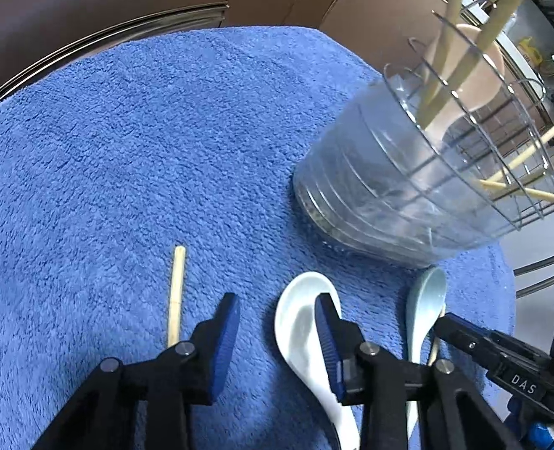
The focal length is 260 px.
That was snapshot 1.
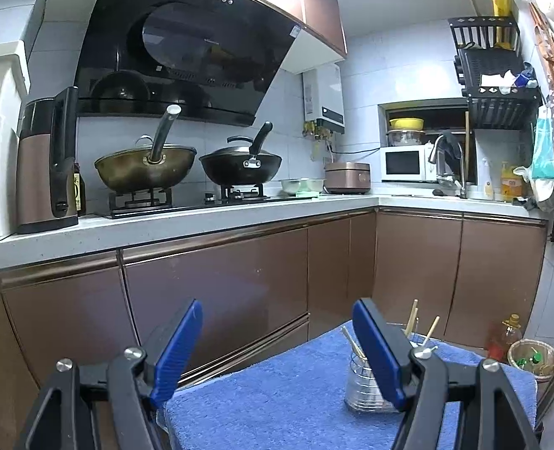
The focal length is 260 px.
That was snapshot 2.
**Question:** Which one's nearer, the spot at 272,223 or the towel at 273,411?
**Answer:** The towel at 273,411 is in front.

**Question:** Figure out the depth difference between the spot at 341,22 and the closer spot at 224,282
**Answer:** 62.5 cm.

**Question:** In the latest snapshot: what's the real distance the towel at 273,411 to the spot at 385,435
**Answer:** It comes to 20.5 cm.

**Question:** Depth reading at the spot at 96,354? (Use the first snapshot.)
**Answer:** About 8.6 cm.

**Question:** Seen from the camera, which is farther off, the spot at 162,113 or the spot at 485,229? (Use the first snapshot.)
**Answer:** That's the spot at 162,113.

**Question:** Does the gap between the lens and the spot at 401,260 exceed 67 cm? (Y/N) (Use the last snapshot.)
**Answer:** Y

